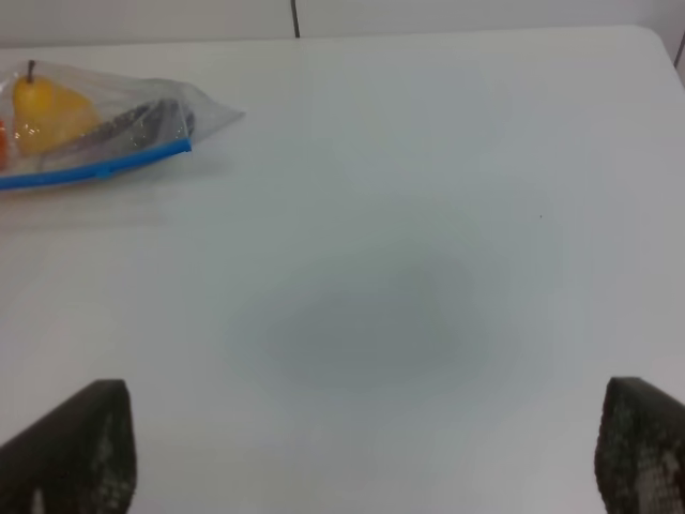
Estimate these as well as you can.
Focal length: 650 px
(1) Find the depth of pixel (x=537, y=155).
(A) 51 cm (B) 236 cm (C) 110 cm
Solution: (A) 51 cm
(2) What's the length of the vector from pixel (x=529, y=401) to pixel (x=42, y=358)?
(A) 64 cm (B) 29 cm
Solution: (B) 29 cm
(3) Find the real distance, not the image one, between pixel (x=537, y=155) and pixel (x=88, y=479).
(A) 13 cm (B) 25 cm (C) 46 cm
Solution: (C) 46 cm
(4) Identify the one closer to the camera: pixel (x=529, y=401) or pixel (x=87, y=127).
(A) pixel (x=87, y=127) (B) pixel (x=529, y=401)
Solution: (B) pixel (x=529, y=401)
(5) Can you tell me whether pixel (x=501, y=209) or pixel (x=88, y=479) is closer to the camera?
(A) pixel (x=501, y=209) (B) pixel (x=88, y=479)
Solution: (B) pixel (x=88, y=479)
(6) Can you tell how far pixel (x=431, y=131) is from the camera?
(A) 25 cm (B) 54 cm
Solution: (B) 54 cm
